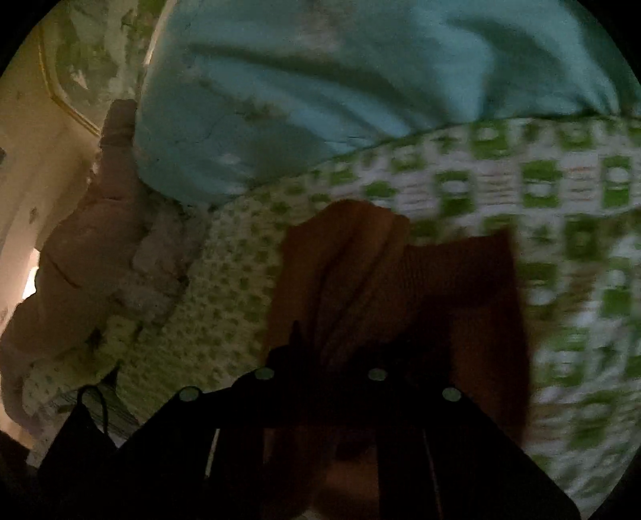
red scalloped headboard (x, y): Can't see any red scalloped headboard
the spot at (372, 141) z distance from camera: 10.2 inches
